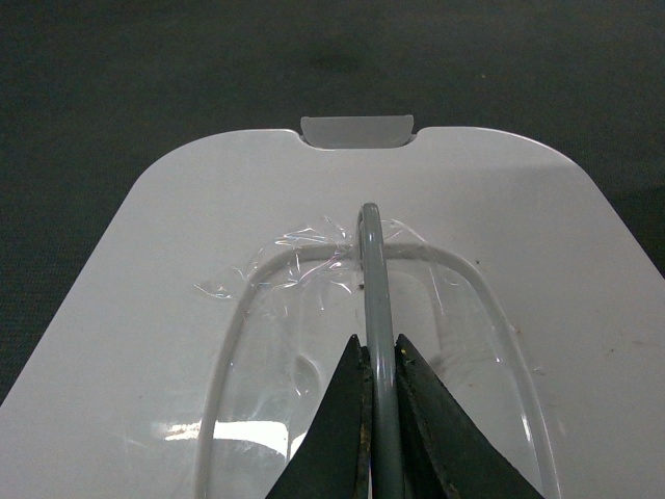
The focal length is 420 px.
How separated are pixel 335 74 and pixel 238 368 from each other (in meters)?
0.30

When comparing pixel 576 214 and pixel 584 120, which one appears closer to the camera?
pixel 576 214

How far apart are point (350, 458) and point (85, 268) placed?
0.16 metres

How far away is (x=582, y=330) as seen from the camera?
0.14 meters

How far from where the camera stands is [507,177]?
202mm

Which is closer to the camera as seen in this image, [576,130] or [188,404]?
[188,404]

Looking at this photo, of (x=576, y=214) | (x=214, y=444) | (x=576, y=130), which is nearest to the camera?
(x=214, y=444)

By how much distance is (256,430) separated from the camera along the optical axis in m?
0.13

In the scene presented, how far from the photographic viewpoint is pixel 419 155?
0.21 meters

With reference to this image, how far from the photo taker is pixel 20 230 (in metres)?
0.22

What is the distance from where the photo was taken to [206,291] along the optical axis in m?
0.16

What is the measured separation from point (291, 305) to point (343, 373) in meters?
0.07

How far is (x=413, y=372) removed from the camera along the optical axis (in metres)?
0.08

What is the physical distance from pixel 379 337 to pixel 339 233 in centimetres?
9.0

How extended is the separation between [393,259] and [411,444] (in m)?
0.10

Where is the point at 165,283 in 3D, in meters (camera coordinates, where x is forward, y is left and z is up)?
(0.165, 0.069, -0.009)

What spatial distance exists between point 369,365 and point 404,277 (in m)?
0.08

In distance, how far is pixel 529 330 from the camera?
144mm

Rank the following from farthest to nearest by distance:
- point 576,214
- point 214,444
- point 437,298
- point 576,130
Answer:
point 576,130, point 576,214, point 437,298, point 214,444

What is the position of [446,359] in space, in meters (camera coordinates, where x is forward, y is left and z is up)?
(0.137, -0.034, -0.032)

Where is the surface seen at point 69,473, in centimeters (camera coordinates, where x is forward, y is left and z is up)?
(12.2, 7.9, -6.2)

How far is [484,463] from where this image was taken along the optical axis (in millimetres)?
61
